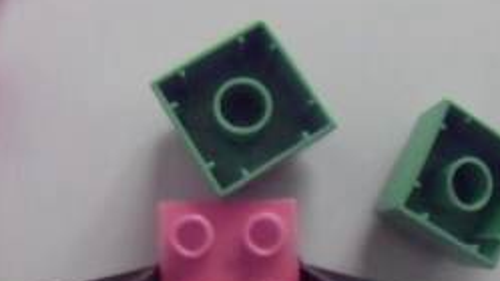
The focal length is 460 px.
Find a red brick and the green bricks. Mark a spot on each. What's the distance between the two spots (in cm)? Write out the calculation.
Red brick: pixel (231, 265), depth ≈ 9.9 cm
Green bricks: pixel (243, 111), depth ≈ 11.2 cm
Difference across the image ≈ 3.6 cm
Depth difference = 11.2 − 9.9 = 1.3 cm
Distance = √(difference across the image² + depth difference²) = √(3.6² + 1.3²) = 3.8 cm
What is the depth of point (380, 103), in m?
0.126
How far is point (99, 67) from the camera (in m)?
0.128
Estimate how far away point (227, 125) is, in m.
0.101
